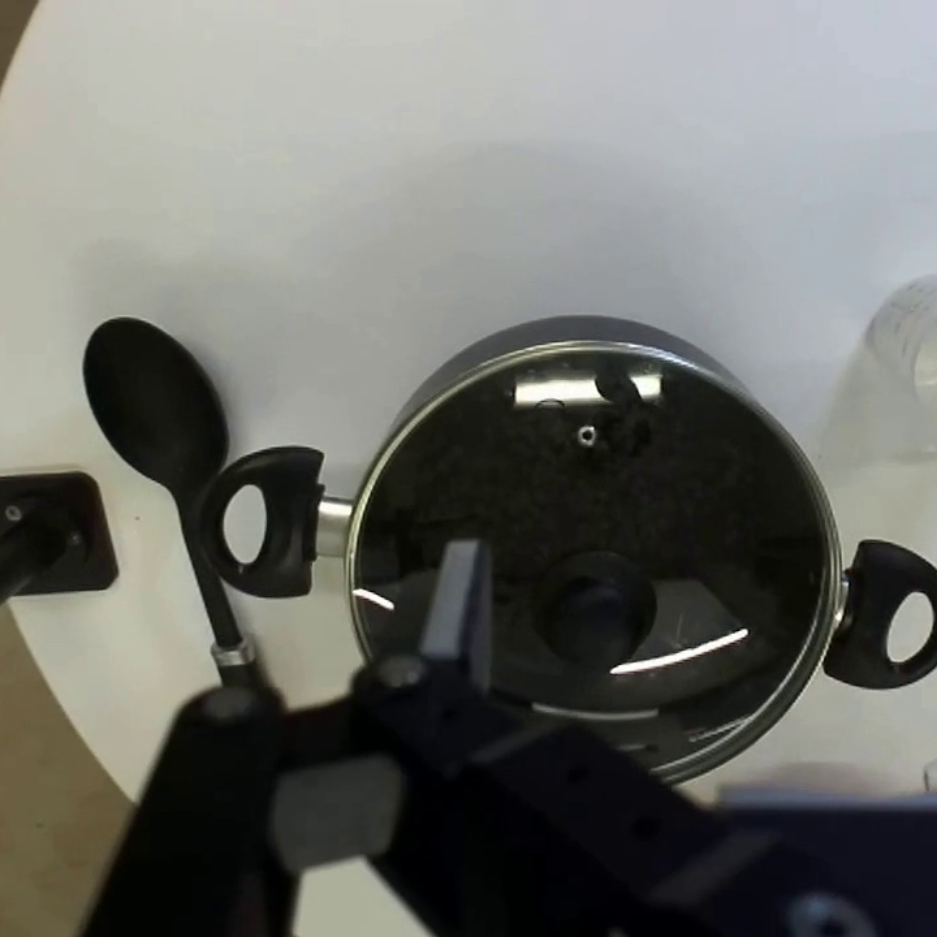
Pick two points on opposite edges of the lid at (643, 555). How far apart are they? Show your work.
Physical size: about 23.7 cm
Edges: (387, 451), (828, 630)
Size in the image = sqrt((828 - 387)^2 + (630 - 451)^2) = 476 px
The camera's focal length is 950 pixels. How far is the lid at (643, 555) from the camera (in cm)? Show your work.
Depth = focal length * physical size / size in the image = 950 * 23.7 / 476 = 47.3 cm
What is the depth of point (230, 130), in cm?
50.8
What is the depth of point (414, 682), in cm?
11.2
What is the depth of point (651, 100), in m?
0.506
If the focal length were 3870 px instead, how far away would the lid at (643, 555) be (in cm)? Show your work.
Depth = focal length * physical size / size in the image = 3870 * 23.7 / 476 = 192.7 cm
